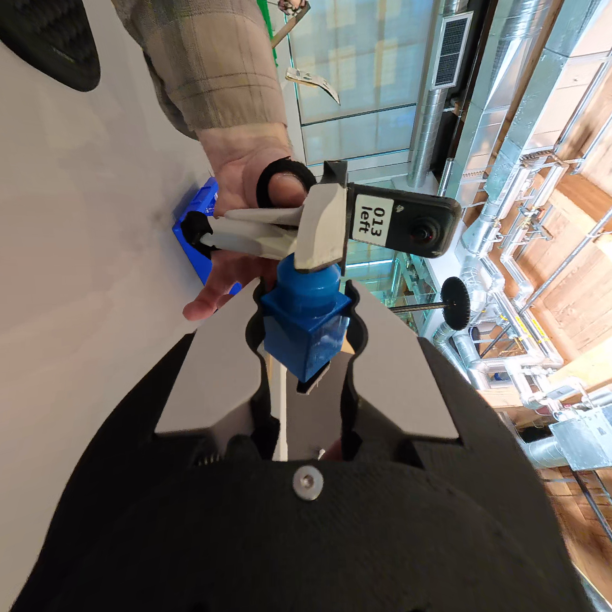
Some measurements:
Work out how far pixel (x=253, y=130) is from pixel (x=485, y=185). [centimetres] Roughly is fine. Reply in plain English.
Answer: The distance separating pixel (x=253, y=130) and pixel (x=485, y=185) is roughly 360 centimetres.
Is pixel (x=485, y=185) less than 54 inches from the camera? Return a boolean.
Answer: false
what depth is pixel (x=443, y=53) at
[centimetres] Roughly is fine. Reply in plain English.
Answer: The camera is separated from pixel (x=443, y=53) by 325 centimetres.
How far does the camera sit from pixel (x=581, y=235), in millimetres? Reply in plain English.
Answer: Measured from the camera, pixel (x=581, y=235) is 2492 millimetres away.
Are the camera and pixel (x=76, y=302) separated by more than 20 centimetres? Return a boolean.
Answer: true
